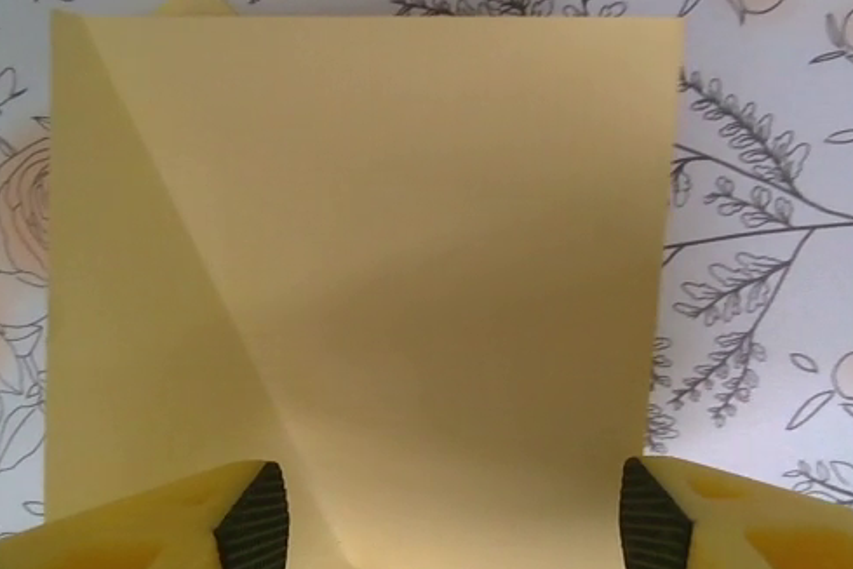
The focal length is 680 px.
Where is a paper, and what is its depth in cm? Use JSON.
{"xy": [423, 232], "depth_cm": 10.3}
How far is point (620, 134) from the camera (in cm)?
9.5
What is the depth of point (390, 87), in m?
0.10
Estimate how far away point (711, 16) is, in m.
0.10
